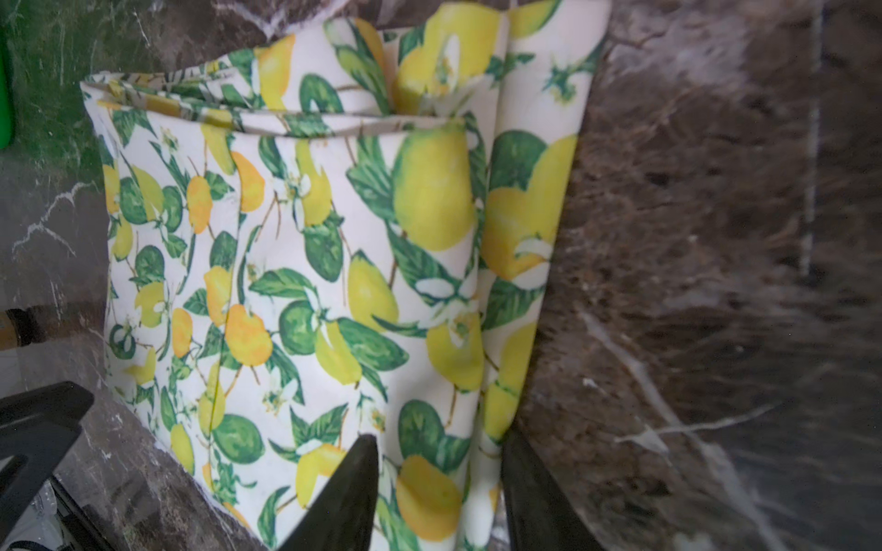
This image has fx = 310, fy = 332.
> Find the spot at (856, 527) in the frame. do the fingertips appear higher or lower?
In the frame, the fingertips appear higher than the spot at (856, 527).
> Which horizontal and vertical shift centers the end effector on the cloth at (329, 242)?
3.2 cm left and 5.4 cm up to line up with the cloth at (329, 242).
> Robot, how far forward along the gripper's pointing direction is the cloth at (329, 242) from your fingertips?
2.5 cm.
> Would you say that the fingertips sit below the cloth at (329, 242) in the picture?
Yes.
